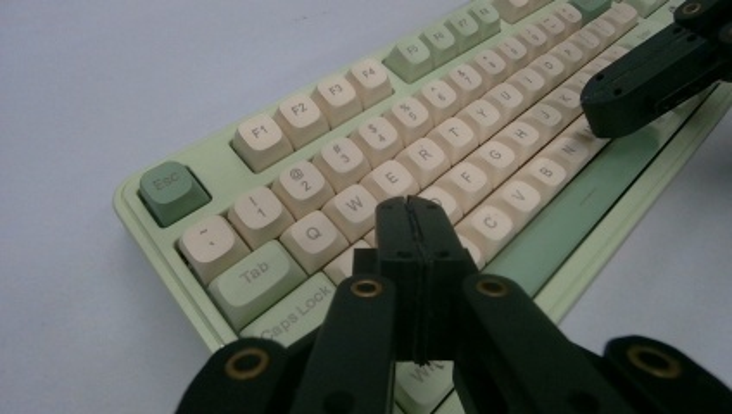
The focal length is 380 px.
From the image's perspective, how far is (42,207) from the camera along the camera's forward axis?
164mm

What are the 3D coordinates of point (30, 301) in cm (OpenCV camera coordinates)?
(-12.9, 3.6, 14.2)

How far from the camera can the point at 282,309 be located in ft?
0.382

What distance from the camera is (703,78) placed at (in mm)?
135

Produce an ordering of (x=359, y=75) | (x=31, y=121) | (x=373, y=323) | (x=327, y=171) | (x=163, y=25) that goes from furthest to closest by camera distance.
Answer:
(x=163, y=25), (x=31, y=121), (x=359, y=75), (x=327, y=171), (x=373, y=323)

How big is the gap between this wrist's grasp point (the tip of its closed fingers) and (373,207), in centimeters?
2.7

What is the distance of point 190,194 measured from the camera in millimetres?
131

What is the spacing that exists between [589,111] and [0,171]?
0.260m

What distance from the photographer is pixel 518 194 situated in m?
0.147

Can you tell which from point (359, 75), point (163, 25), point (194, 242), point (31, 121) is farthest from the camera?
point (163, 25)

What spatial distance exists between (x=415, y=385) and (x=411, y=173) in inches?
3.08

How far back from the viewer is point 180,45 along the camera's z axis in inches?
9.13

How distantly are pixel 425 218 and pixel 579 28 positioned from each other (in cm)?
20.3

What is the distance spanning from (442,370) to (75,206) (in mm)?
170

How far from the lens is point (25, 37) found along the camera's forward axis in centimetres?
22.7

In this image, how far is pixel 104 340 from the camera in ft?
0.447

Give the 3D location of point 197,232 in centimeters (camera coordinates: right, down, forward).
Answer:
(-5.5, 0.8, 12.3)

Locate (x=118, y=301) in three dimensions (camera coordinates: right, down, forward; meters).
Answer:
(-0.096, 0.036, 0.144)

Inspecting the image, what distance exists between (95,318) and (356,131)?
4.83 inches

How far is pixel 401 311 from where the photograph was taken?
0.245 ft

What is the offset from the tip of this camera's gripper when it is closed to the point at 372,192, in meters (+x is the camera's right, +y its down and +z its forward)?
(-0.007, -0.013, 0.031)

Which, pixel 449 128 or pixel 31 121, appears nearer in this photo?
pixel 449 128

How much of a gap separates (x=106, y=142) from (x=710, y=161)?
31.9cm

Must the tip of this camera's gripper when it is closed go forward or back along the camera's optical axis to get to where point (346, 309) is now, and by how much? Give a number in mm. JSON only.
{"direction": "back", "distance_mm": 49}

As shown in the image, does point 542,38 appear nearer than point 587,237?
No

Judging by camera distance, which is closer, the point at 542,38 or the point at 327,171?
the point at 327,171

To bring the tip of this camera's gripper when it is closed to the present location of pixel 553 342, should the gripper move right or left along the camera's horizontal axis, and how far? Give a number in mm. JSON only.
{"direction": "right", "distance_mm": 17}
